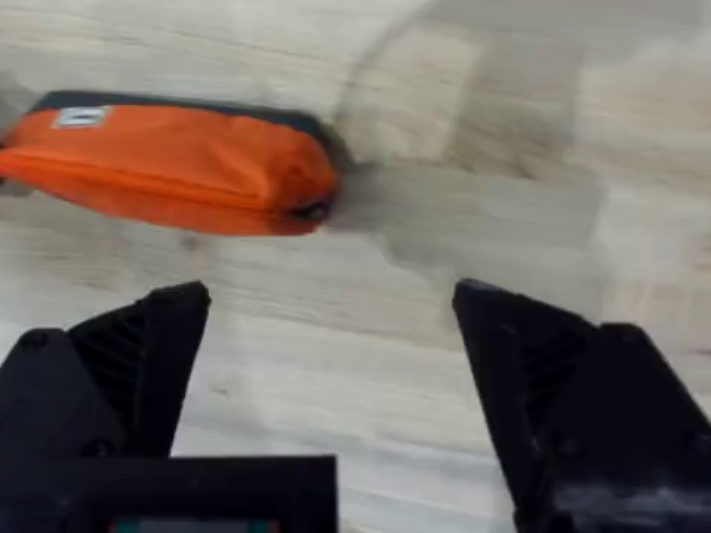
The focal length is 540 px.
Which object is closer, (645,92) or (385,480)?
(645,92)

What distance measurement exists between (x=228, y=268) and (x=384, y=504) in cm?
24.3

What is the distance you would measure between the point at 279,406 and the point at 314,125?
23.2 centimetres

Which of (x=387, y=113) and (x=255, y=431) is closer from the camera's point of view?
(x=387, y=113)

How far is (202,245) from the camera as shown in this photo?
0.42 metres

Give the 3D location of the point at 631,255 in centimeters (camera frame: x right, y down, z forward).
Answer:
(19.1, -0.8, 38.7)

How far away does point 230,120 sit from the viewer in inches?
13.51

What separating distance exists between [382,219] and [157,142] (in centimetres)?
16.4

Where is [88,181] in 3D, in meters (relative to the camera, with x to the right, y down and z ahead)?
(-0.156, -0.050, 0.307)

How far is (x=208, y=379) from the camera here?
1.484 ft

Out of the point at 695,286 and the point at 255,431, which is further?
the point at 255,431

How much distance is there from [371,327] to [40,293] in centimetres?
27.9

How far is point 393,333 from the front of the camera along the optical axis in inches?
16.64

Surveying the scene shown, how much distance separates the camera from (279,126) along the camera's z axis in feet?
1.14

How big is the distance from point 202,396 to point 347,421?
0.411 feet

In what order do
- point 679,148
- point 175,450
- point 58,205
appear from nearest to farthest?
point 679,148 < point 58,205 < point 175,450

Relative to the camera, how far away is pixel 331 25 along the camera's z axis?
360 millimetres

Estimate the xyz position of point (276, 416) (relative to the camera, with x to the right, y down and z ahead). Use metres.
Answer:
(-0.067, 0.127, 0.456)

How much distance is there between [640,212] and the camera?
14.86 inches

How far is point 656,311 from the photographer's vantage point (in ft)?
1.30

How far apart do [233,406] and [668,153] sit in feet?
1.23

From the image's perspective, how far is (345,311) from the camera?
1.382 feet

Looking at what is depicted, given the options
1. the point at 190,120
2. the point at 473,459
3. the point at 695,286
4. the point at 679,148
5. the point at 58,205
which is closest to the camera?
the point at 190,120
